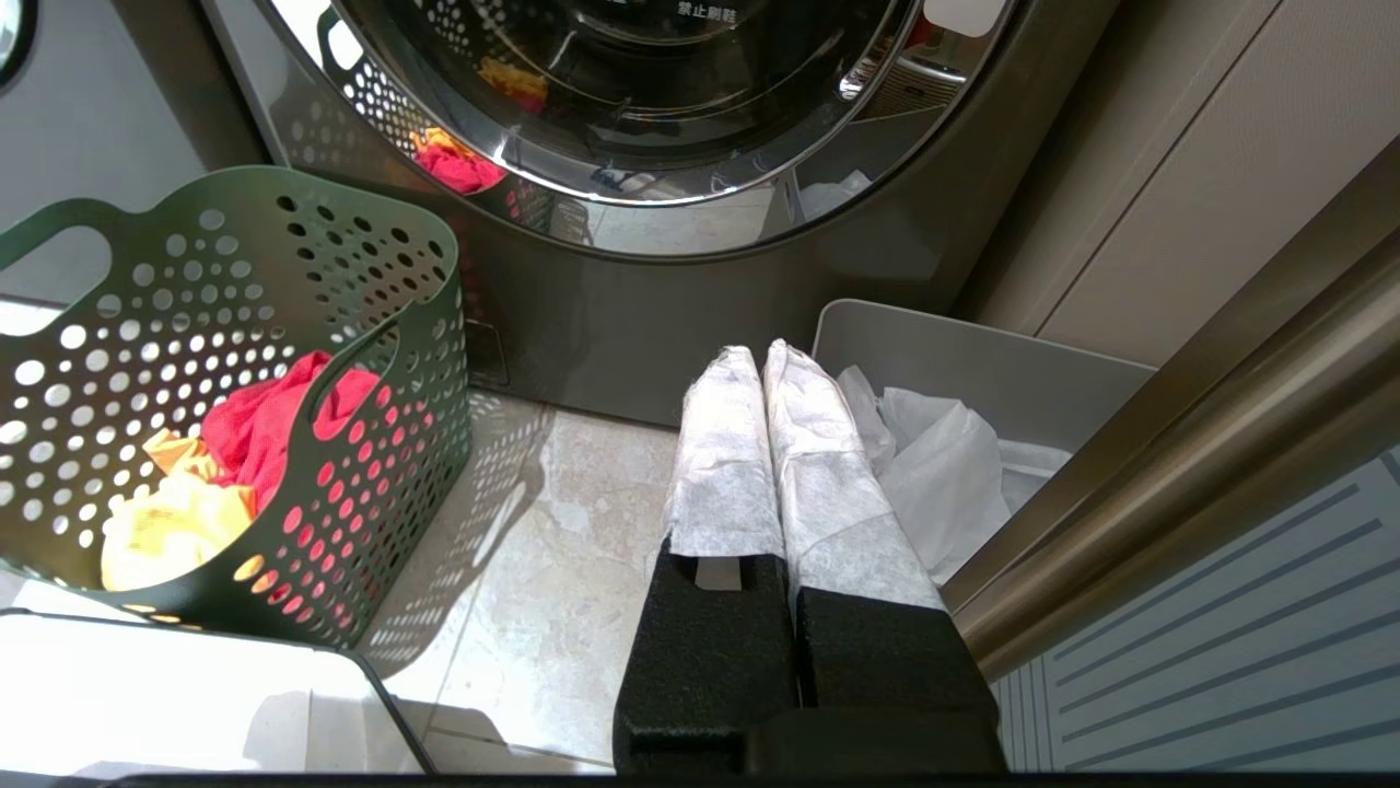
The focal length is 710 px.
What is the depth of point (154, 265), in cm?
62.3
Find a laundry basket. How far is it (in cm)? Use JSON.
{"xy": [279, 266], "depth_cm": 72.2}
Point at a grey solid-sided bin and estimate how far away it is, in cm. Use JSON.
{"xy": [1047, 390], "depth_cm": 67.4}
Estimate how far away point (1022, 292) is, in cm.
62.9
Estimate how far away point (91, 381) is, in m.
0.59
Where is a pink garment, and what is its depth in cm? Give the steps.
Position in the image: (468, 173)
Endpoints: (414, 159), (496, 182)
Size in the image = √((496 − 414)² + (182 − 159)²) = 85 px
Actual size ≈ 7.1 cm
Distance = focal length × actual size / size in the image = 710 × 7.1 / 85 = 59.3 cm
